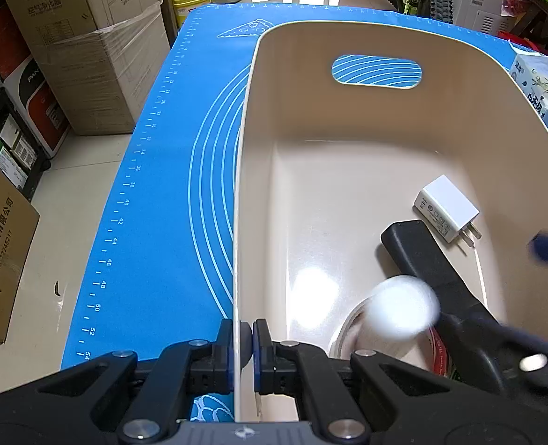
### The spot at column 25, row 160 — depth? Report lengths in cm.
80.5

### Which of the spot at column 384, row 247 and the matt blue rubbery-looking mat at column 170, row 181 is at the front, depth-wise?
spot at column 384, row 247

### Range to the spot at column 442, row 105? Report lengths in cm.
27.6

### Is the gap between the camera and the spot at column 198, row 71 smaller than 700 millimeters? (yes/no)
Yes.

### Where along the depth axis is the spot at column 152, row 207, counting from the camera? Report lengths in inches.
11.1

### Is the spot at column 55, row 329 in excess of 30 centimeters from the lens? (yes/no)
Yes.

